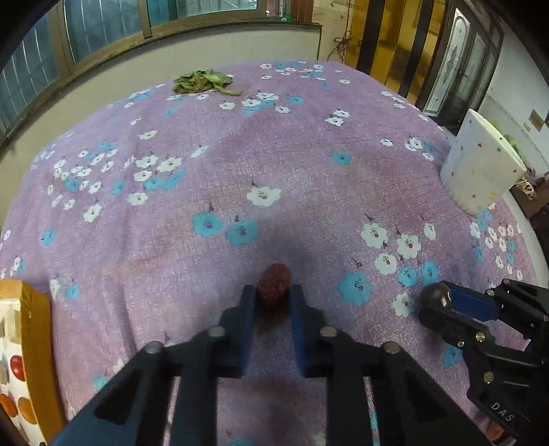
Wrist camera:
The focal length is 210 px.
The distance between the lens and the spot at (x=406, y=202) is 172 millimeters.
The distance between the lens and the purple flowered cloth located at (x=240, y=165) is 185 millimeters.
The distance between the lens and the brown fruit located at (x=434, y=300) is 101 millimeters.
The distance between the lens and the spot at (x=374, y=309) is 124 millimeters.
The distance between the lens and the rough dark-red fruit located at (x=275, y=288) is 119 millimeters.
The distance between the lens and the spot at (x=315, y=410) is 92 millimeters.
